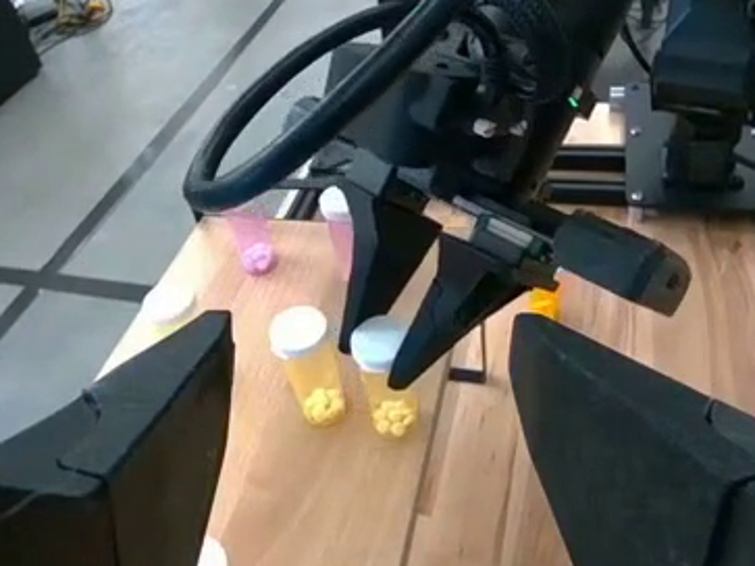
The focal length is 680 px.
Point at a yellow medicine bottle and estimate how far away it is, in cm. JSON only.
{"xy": [300, 327], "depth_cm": 30.4}
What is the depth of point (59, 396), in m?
1.685
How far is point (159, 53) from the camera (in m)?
3.172
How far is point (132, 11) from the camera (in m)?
3.635
